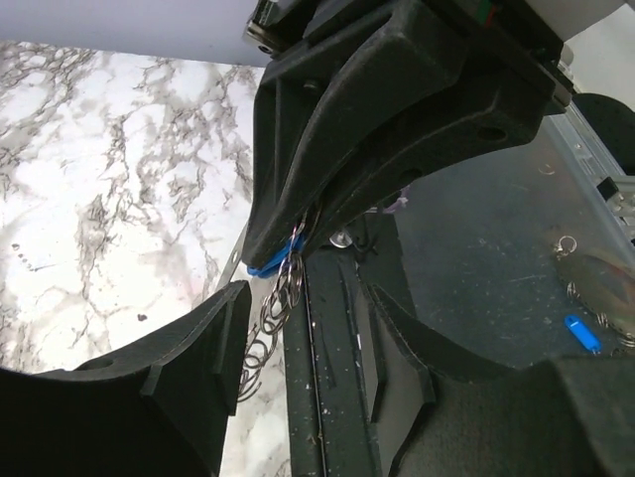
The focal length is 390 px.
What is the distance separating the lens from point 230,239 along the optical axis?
45.5cm

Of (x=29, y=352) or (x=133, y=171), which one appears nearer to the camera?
(x=29, y=352)

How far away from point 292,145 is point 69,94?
1.774ft

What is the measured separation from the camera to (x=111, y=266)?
16.07 inches

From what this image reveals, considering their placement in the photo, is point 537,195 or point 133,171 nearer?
point 133,171

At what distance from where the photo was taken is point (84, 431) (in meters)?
0.05

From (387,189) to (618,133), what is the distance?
1.11 m

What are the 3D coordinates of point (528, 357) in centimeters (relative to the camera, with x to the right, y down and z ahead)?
(23.7, 13.0, 44.1)

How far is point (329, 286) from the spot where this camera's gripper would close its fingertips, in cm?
30.1

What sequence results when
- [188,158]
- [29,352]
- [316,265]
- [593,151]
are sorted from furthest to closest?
1. [593,151]
2. [188,158]
3. [316,265]
4. [29,352]

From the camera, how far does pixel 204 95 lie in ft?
1.94

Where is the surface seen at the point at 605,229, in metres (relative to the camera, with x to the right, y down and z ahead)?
(0.439, -0.022, 0.593)

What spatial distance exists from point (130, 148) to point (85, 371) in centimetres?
50.7

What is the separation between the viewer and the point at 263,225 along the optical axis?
0.16 meters

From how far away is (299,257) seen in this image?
0.529ft

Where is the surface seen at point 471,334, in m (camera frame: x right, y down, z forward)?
(0.173, 0.104, 0.444)

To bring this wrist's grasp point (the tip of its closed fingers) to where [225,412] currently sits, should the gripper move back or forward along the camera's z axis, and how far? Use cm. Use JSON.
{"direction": "back", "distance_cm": 3.4}

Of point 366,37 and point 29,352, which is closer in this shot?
point 366,37

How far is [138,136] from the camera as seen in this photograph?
519 mm

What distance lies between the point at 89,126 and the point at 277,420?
44.4 centimetres

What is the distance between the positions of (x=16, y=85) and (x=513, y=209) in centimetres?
72.7

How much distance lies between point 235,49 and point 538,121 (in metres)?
0.65

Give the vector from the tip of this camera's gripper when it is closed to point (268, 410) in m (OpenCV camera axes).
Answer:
(-0.042, 0.136, 0.210)

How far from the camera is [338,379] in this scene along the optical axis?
0.39 meters

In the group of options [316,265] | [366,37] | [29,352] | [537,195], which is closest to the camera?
[366,37]

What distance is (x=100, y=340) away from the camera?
1.196 feet

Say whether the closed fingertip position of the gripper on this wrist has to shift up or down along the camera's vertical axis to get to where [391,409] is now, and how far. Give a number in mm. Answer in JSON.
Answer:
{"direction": "down", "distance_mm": 20}
